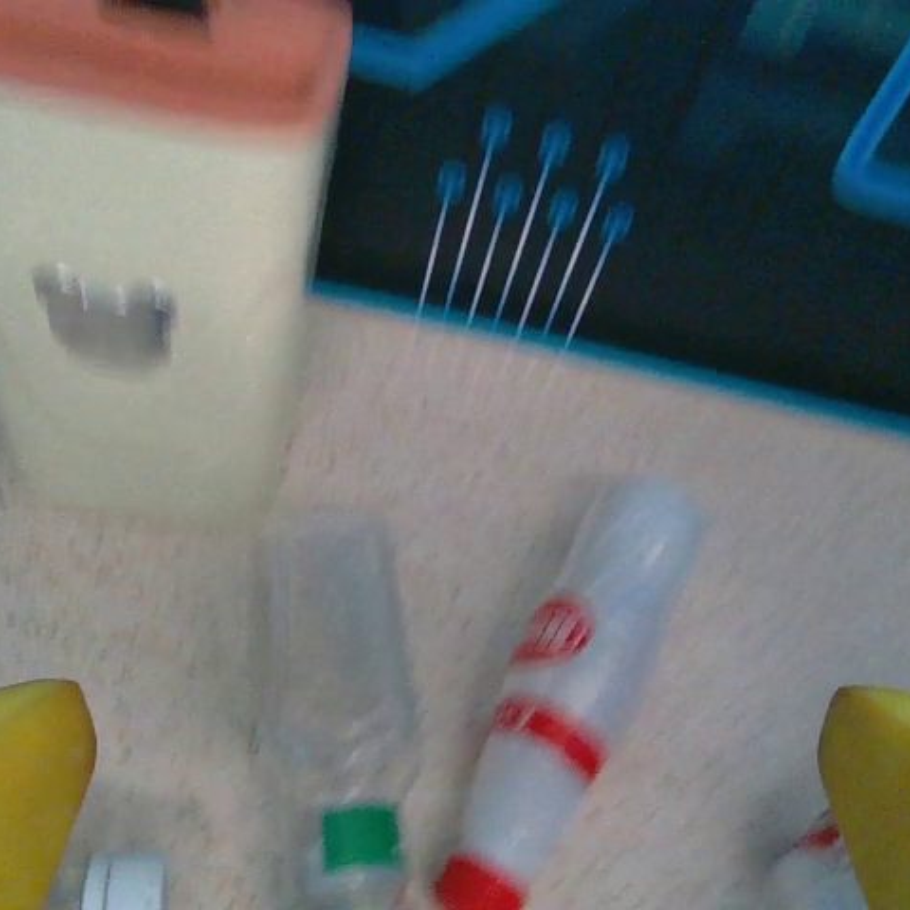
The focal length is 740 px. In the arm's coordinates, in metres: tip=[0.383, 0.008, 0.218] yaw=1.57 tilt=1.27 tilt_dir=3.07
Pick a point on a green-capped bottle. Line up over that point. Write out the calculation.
Green-capped bottle: at (334, 692)
Spot straight below the gripper: below the picture
Gap right in the picture ≈ 0.000 m
Gap up in the picture ≈ 0.107 m
Picture right, in the arm's axes = (cos(yaw), sin(yaw)) = (cos(1.57), sin(1.57)) = (0.001, 1.000)
Picture up, in the arm's axes = (-sin(yaw), cos(yaw)) = (-1.000, 0.001)
Move = gap right * picture right + gap up * picture up = 0.000 * (0.001, 1.000) + 0.107 * (-1.000, 0.001) = (-0.107, 0.000) m
New position = tip + move = (0.383, 0.008) + (-0.107, 0.000) = (0.276, 0.008) m
Length of the move = sqrt((-0.107)^2 + 0.000^2) = 0.107 m
Lined up already (within 0.02 m)? 0.107 >= 0.02, so no
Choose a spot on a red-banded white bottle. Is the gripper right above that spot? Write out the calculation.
Red-banded white bottle: at (573, 702)
Spot straight below the gripper: below the picture
Gap right in the picture ≈ 0.089 m
Gap up in the picture ≈ 0.094 m
Picture right, in the arm's axes = (cos(yaw), sin(yaw)) = (cos(1.57), sin(1.57)) = (0.001, 1.000)
Picture up, in the arm's axes = (-sin(yaw), cos(yaw)) = (-1.000, 0.001)
Move = gap right * picture right + gap up * picture up = 0.089 * (0.001, 1.000) + 0.094 * (-1.000, 0.001) = (-0.094, 0.089) m
New position = tip + move = (0.383, 0.008) + (-0.094, 0.089) = (0.289, 0.097) m
Length of the move = sqrt((-0.094)^2 + 0.089^2) = 0.129 m
Lined up (within 0.02 m)? 0.129 >= 0.02, so no
